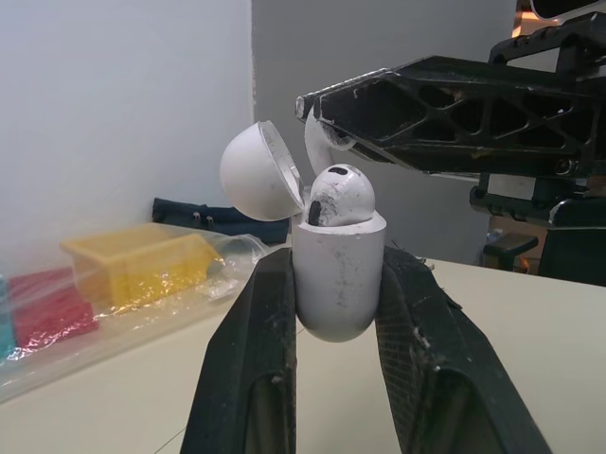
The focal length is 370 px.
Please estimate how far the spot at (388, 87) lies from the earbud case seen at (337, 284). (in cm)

4.4 cm.

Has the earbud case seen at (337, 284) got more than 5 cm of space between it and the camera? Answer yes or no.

Yes.

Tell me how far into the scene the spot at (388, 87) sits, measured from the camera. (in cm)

8.1 cm.

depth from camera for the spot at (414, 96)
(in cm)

8.1 cm.

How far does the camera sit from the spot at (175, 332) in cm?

43.2 cm.

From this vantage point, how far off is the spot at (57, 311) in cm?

38.2 cm.

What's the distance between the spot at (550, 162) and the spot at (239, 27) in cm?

89.1 cm.

